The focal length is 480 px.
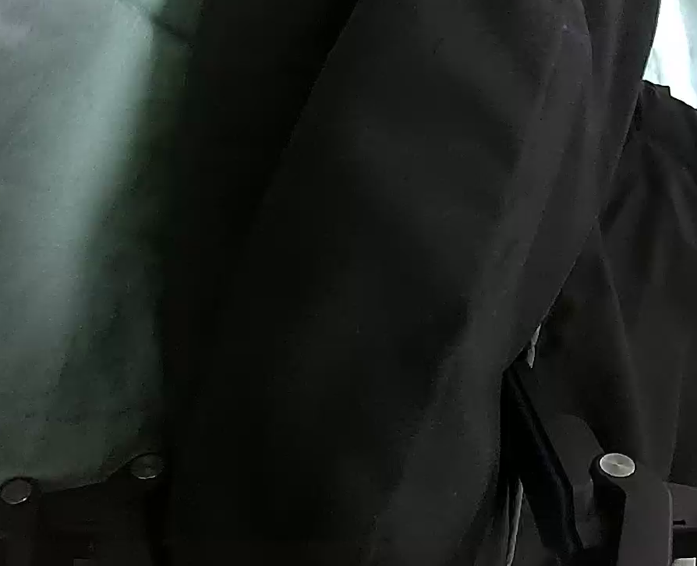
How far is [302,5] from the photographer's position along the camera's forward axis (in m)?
0.094

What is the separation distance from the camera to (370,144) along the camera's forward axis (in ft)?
0.247

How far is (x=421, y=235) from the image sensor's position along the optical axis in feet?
0.253

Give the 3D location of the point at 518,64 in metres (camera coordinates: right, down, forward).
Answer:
(0.031, -0.040, 0.079)

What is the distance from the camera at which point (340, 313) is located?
7.6 cm

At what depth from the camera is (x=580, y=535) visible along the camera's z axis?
61mm

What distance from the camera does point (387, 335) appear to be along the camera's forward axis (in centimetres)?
7.7

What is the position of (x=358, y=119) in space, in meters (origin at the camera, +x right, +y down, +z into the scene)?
(0.001, -0.027, 0.076)

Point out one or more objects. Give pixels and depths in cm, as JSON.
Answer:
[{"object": "large black garment", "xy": [416, 196], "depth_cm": 7.7}]

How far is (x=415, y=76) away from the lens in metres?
0.076

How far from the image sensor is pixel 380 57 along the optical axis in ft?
0.248

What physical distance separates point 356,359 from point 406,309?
1.1cm
